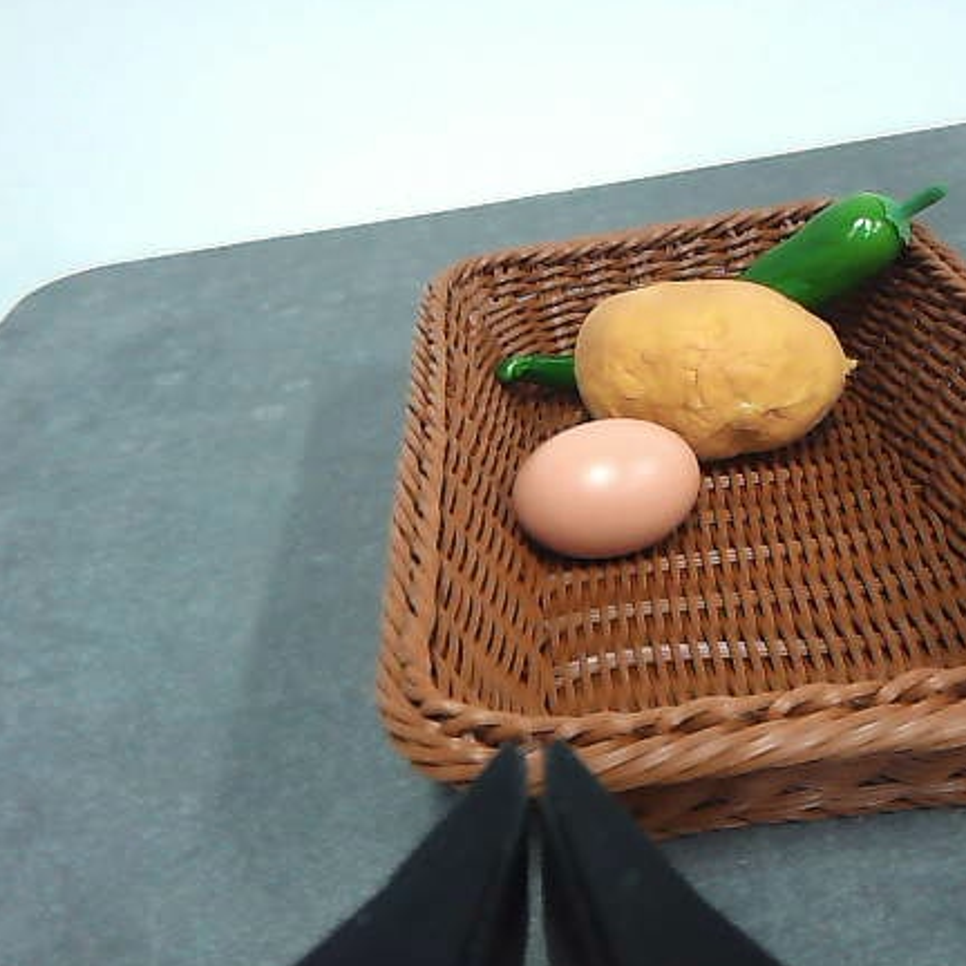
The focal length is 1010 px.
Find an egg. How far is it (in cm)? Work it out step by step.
Position in the image: (607, 486)
Opposite edges: (514, 512), (698, 465)
Apparent span = √((698 - 514)² + (512 - 465)²) = 190 px
Physical span ≈ 6.0 cm
Distance = focal length × physical span / apparent span = 1010 × 6.0 / 190 = 31.9 cm
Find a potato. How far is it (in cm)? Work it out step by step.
Position in the image: (714, 363)
Opposite edges: (590, 315), (829, 410)
Apparent span = √((829 - 590)² + (410 - 315)²) = 257 px
Physical span ≈ 8.9 cm
Distance = focal length × physical span / apparent span = 1010 × 8.9 / 257 = 35.0 cm
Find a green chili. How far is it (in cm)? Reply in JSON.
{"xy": [821, 247], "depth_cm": 38.2}
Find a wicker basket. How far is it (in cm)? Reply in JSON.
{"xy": [477, 665], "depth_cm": 25.6}
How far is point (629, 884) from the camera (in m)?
0.087
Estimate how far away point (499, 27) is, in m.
0.646
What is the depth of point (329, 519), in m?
0.396
